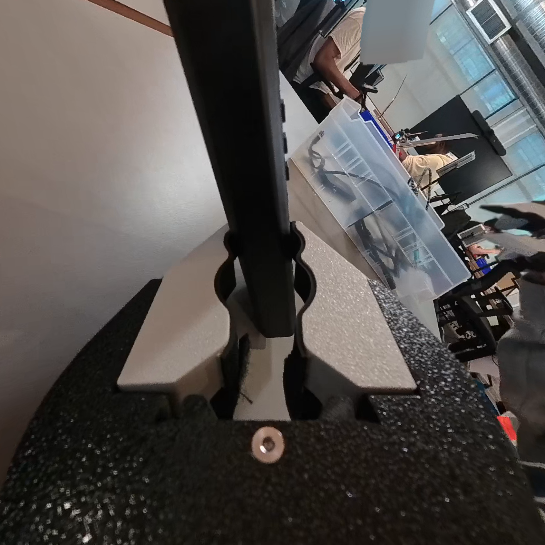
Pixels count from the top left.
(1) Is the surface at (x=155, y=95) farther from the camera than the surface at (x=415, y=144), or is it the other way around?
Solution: The surface at (x=415, y=144) is further away.
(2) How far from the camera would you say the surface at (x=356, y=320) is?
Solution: Looks like 3.2 inches.
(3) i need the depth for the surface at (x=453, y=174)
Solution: Close to 194.0 inches.
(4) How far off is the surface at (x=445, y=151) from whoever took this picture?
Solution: Around 126.3 inches.
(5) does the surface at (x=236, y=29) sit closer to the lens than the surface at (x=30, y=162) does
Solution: yes
